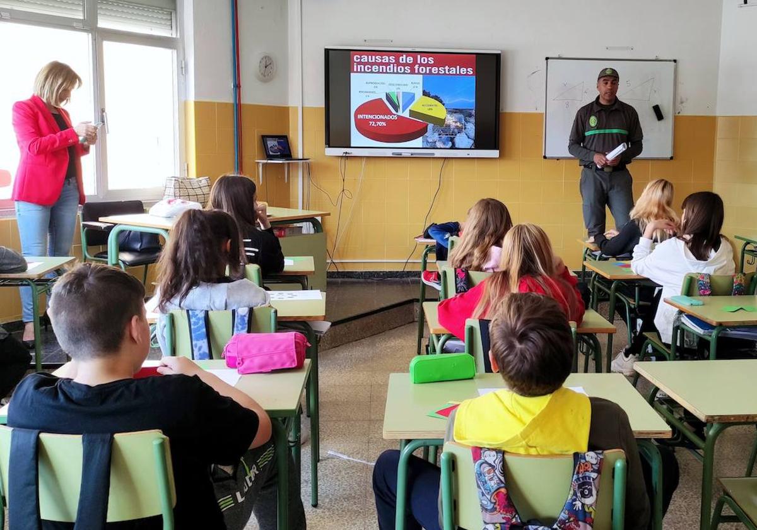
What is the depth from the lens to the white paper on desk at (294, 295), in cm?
338.7
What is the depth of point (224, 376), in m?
2.254
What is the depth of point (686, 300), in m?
3.396
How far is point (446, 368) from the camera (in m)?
2.260
